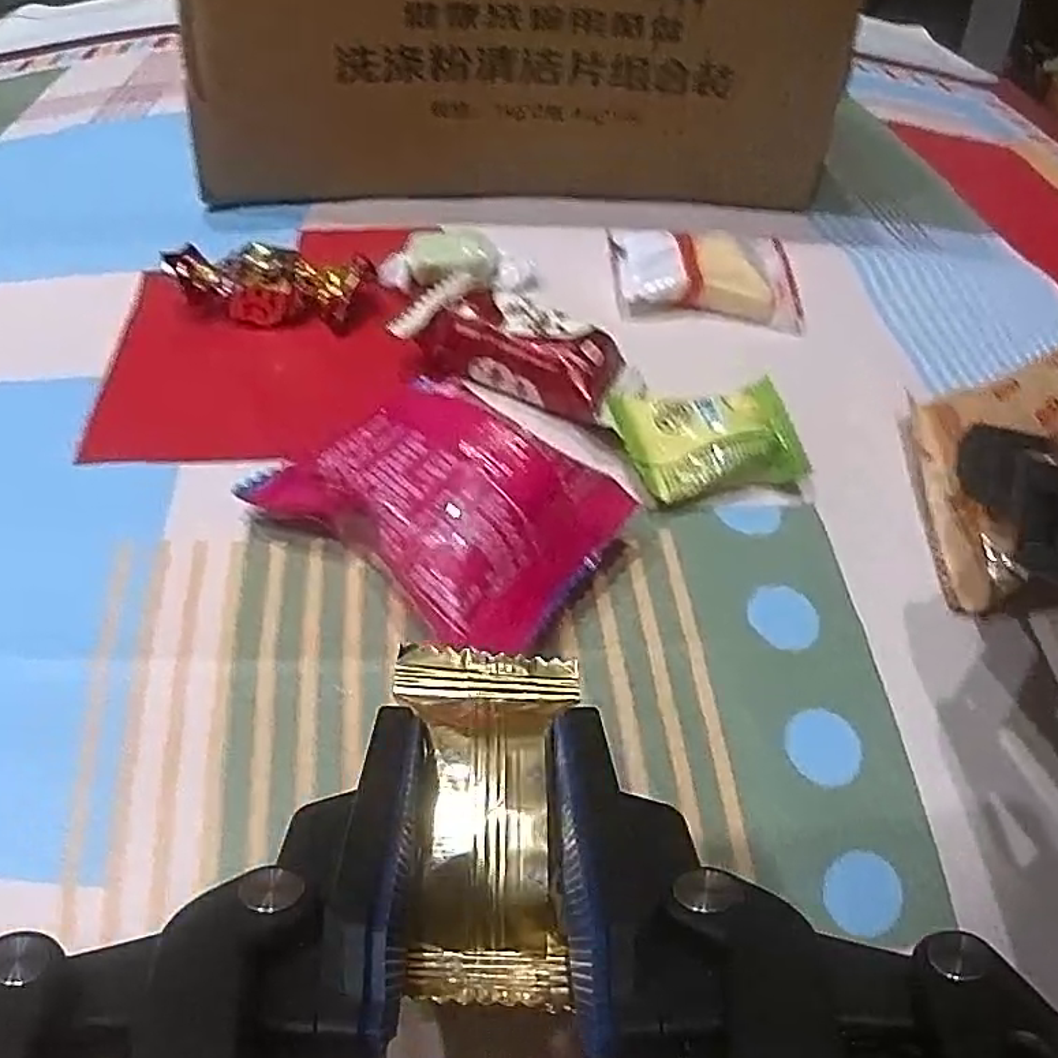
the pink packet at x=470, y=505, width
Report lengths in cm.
5.2
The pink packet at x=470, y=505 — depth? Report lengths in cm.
15.1
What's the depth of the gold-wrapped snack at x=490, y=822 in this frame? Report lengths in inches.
4.3
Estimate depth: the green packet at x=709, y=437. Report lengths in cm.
18.9
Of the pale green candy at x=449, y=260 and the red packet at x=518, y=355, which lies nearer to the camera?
red packet
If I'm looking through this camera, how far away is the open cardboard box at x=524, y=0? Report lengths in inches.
8.8
